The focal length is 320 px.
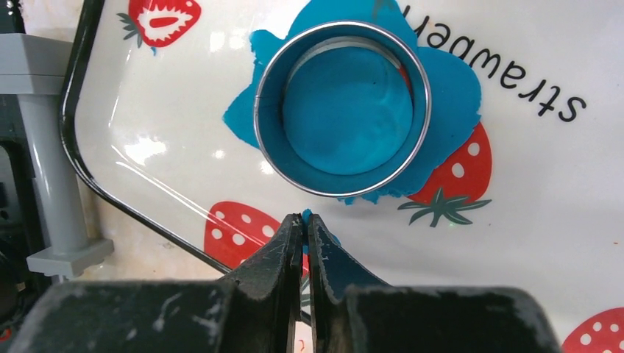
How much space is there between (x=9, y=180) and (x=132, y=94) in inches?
4.57

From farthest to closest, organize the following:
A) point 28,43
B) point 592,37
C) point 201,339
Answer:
point 28,43, point 592,37, point 201,339

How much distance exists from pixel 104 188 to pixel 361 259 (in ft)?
0.539

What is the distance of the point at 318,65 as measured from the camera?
152 millimetres

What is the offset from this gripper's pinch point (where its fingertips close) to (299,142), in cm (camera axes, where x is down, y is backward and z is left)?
(-3.9, -1.5, 0.2)

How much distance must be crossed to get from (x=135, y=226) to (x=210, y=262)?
58 millimetres

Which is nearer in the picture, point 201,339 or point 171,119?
point 201,339

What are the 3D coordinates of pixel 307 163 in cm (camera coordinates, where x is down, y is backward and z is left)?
(-0.8, -16.5, 0.3)

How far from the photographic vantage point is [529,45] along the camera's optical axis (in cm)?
13.8

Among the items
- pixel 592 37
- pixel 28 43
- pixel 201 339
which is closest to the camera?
pixel 201 339

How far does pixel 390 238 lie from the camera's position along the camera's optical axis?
17.3 centimetres

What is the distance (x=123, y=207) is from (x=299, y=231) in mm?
133

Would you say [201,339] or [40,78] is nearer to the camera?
[201,339]

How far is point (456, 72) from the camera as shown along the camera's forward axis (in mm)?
145

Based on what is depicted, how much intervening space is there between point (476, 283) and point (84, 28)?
251 mm

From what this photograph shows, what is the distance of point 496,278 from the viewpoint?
16.7 cm

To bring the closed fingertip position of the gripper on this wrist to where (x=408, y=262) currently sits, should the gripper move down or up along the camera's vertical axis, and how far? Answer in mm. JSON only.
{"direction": "down", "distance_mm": 25}

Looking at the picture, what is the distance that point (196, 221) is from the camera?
0.193m

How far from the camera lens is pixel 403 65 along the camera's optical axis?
140mm

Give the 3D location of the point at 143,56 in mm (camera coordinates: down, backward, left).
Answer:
(-67, -173, 93)

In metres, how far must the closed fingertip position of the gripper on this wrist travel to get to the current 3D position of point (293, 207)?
0.031

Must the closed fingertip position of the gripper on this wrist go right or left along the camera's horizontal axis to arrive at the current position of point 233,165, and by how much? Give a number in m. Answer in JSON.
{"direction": "left", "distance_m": 0.040}

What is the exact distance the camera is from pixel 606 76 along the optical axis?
13.5cm

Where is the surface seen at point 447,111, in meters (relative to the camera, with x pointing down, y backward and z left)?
(-0.032, -0.150, -0.064)

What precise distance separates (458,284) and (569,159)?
3.22 inches

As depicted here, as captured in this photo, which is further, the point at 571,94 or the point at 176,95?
the point at 176,95

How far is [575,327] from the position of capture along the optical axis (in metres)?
0.165
